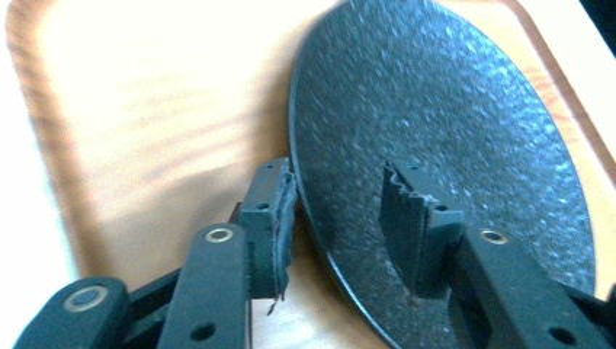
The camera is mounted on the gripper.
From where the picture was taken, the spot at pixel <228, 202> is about 12.6 centimeters away.
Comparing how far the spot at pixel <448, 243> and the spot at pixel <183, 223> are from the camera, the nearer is the spot at pixel <448, 243>.
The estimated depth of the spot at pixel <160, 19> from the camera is 13.6 centimeters.
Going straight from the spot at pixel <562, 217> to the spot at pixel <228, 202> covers 20.0 centimeters.
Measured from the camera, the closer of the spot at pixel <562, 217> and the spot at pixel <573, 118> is the spot at pixel <562, 217>.
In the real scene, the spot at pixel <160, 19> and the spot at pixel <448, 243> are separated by 14.2 centimeters, point to point.
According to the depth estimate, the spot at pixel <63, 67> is 11.2 centimeters from the camera.
